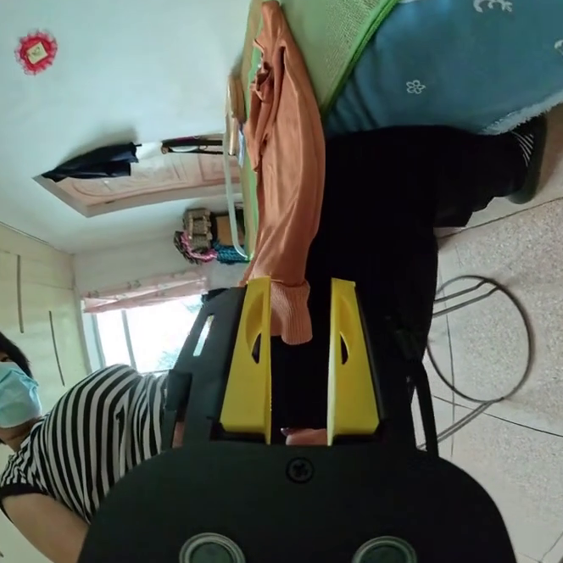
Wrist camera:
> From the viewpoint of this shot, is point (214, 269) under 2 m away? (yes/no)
no
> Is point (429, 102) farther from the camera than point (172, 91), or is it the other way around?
point (172, 91)
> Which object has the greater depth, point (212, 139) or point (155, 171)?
point (155, 171)
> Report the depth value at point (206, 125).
1.49 m
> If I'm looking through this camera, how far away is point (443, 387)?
0.82 m
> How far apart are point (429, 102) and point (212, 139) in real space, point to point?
1.83 m
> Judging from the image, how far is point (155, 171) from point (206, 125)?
0.85 m
